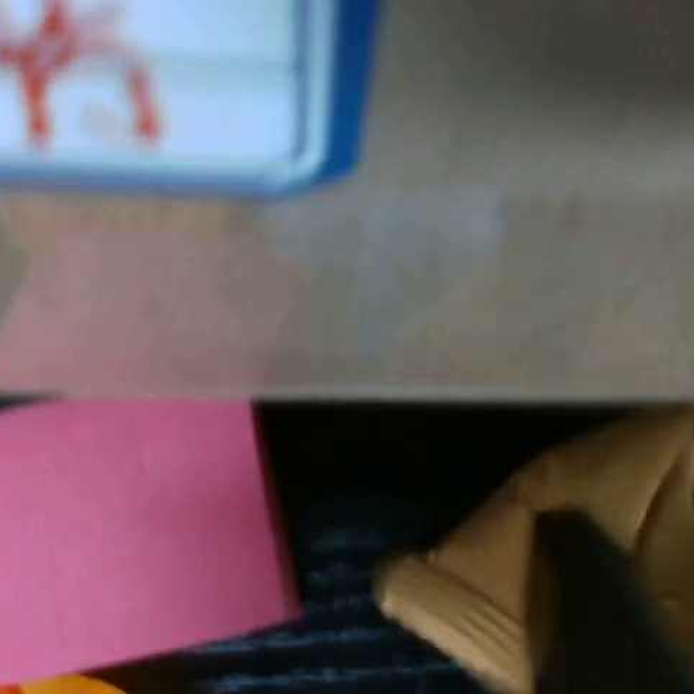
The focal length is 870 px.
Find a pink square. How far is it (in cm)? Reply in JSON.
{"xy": [126, 541], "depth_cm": 10.7}
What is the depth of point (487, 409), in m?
0.144
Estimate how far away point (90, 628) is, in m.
0.105
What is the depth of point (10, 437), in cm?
11.1
